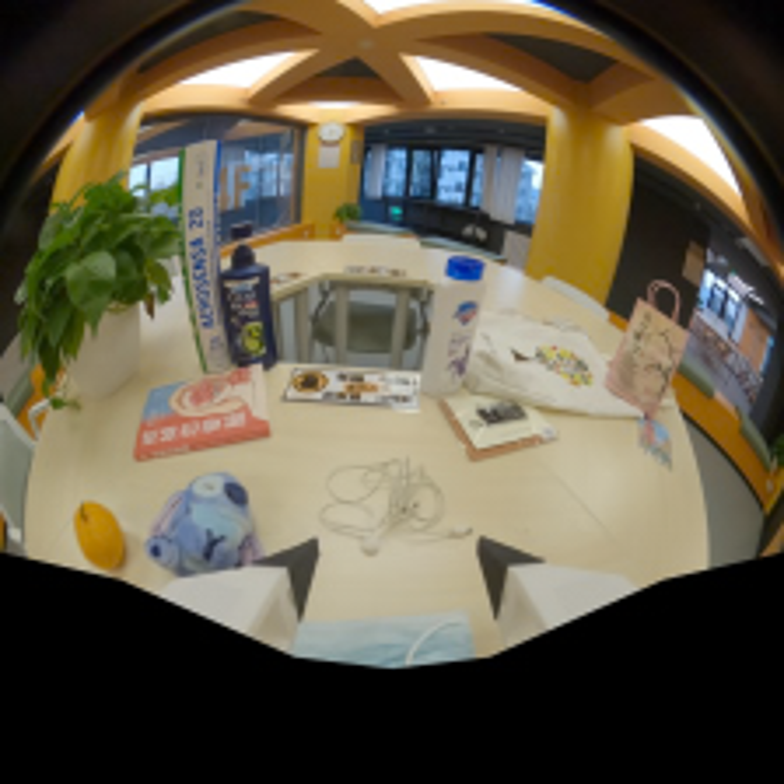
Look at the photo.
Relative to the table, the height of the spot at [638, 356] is 0.10 m.
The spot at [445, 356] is 0.07 m above the table.
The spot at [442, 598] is 0.00 m above the table.
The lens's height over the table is 0.28 m.
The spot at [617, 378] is 0.04 m above the table.
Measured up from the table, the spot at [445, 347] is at 0.09 m.
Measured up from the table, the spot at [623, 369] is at 0.06 m.
